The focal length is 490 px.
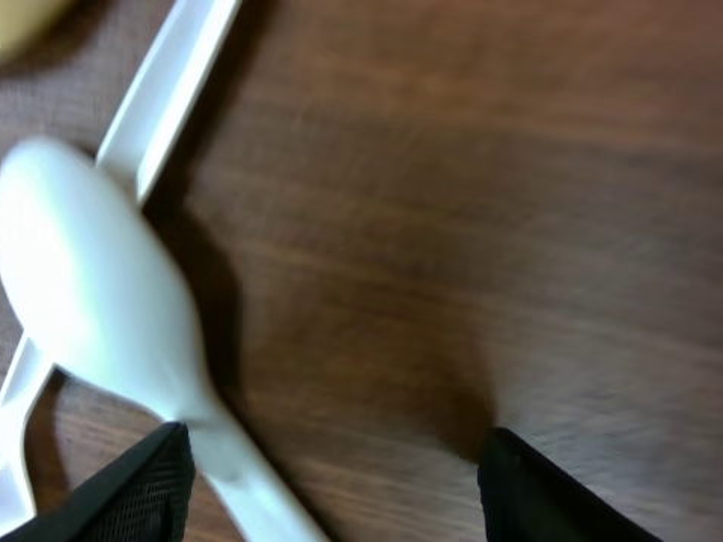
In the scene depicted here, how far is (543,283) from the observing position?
9.1 centimetres

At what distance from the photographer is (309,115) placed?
0.084m

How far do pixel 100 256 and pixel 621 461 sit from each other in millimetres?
106

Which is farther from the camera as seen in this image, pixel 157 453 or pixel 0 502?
pixel 0 502

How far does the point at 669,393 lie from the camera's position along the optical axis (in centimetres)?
9.6

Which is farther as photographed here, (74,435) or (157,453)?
(74,435)

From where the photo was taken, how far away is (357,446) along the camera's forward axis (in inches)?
3.97

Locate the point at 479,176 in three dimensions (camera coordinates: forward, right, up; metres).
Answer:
(0.086, 0.020, 0.016)

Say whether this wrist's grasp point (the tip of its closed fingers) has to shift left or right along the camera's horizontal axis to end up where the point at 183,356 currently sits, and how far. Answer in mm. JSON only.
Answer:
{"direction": "left", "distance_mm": 28}

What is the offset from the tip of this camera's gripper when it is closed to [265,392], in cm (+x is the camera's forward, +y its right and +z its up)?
(0.4, -1.4, 1.0)

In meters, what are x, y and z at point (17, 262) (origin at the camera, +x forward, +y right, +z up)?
(0.083, -0.061, 0.001)

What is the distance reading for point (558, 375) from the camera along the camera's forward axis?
95 mm

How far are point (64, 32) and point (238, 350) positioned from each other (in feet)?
0.214

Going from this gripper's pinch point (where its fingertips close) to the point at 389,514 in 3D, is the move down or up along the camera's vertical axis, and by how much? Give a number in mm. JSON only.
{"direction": "down", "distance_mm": 18}

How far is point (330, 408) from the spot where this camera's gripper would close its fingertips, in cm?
0.8

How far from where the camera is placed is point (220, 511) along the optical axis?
107mm

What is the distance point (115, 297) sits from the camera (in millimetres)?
82

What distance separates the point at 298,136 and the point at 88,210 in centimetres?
3.8

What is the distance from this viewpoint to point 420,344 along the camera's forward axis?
9.4cm

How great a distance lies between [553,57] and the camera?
81 mm

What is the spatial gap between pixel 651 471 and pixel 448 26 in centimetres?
9.3

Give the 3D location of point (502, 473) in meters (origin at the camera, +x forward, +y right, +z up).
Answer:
(0.084, 0.024, -0.034)

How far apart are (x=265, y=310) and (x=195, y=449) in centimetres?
3.4
